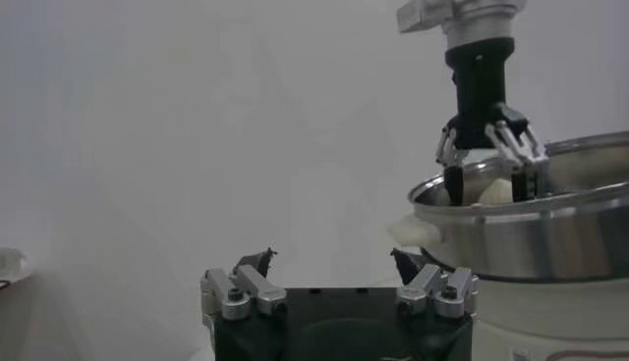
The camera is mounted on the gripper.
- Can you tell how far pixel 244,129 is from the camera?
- 25 in
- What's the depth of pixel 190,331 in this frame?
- 26 in
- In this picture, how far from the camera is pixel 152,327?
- 26 in
